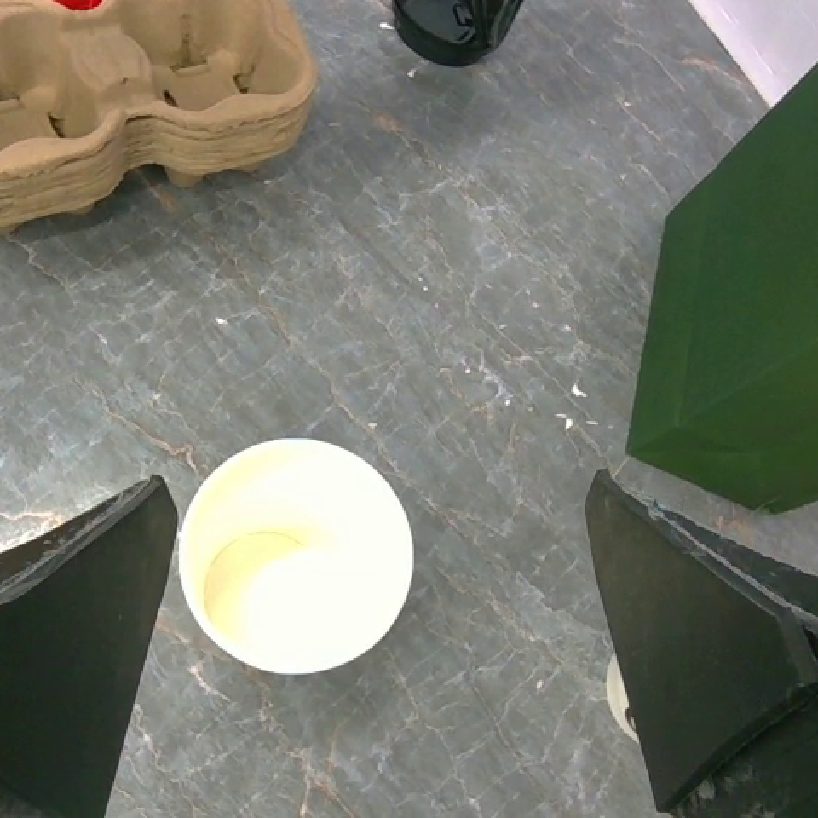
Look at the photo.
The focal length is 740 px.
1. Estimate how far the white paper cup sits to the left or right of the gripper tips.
left by 1.8 in
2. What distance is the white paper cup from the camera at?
15.0 in
